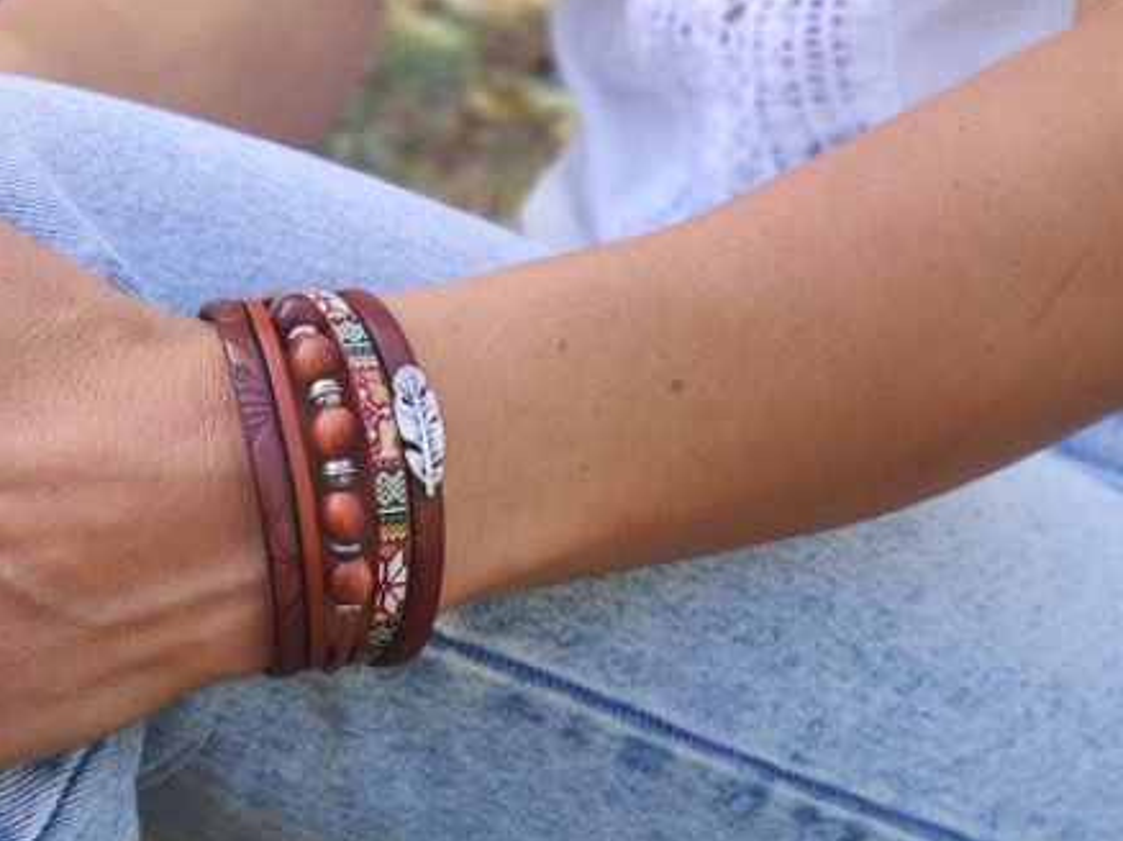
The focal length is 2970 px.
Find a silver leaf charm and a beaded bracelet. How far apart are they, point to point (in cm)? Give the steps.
Silver leaf charm: pixel (421, 426), depth ≈ 47.4 cm
Beaded bracelet: pixel (337, 475), depth ≈ 46.8 cm
Offset in the image plane ≈ 1.6 cm
Depth offset = 47.4 - 46.8 = 0.6 cm
Straight-line distance = sqrt(offset in the image plane^2 + depth offset^2) = sqrt(1.6^2 + 0.6^2) = 1.7 cm
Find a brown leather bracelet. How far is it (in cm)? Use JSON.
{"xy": [267, 483], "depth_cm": 46.8}
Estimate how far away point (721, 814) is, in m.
0.522
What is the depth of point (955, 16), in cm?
58.8
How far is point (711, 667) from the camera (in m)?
0.512
